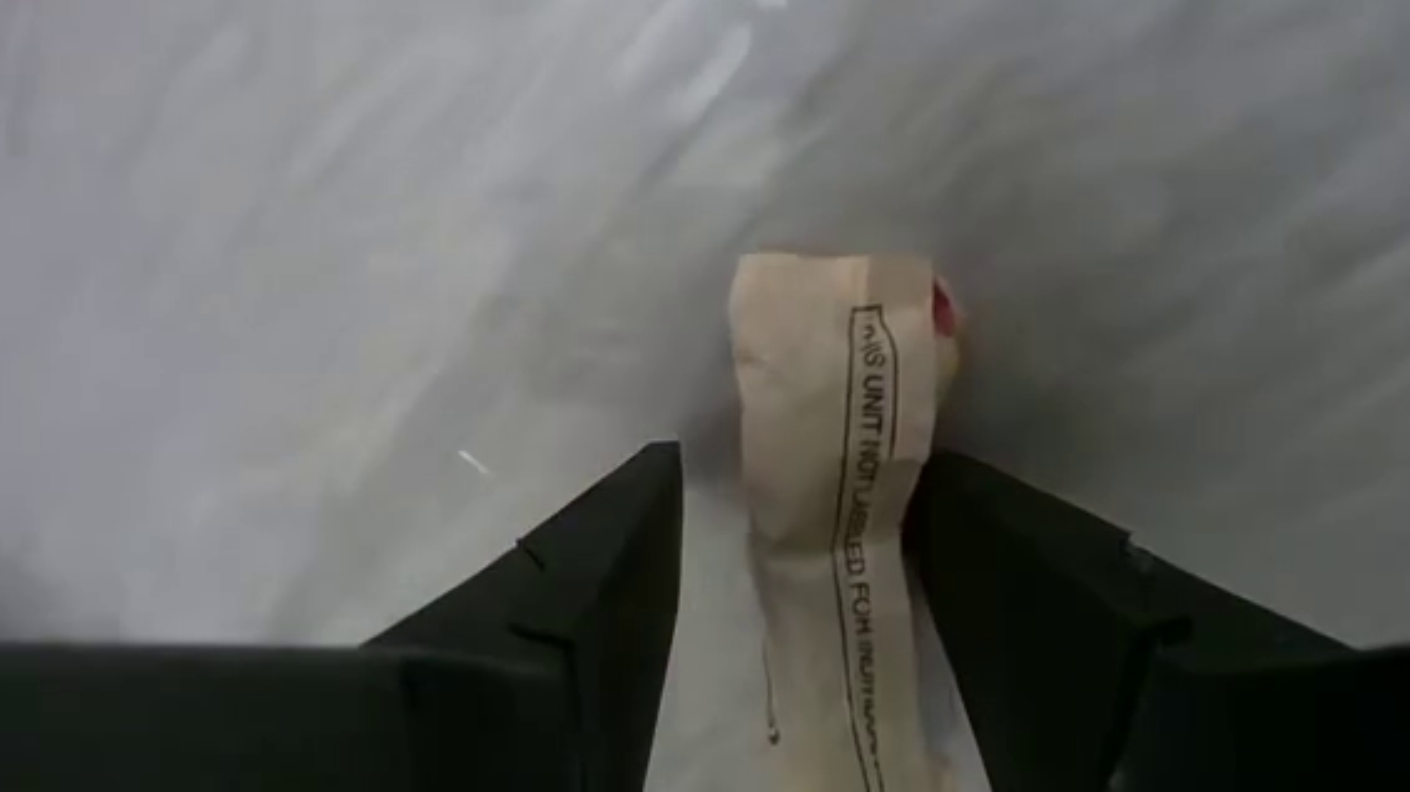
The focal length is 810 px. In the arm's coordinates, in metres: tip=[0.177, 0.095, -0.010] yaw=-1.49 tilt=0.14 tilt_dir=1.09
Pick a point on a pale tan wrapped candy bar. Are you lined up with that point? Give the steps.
Pale tan wrapped candy bar: at (828, 494)
Spot straight below the gripper: (799, 492)
Offset right in the image ≈ 0.003 m
Offset up in the image ≈ 0.006 m
Image right, in the arm's axes = (cos(yaw), sin(yaw)) = (cos(-1.49), sin(-1.49)) = (0.081, -0.997)
Image up, in the arm's axes = (-sin(yaw), cos(yaw)) = (0.997, 0.081)
Move = offset right × image right + offset up × image up = 0.003 × (0.081, -0.997) + 0.006 × (0.997, 0.081) = (0.006, -0.003) m
Target = tip + move = (0.177, 0.095) + (0.006, -0.003) = (0.183, 0.092) m
Length of the move = √(0.006² + (-0.003)²) = 0.007 m
Lined up (within 0.02 m)? 0.007 < 0.02, so yes
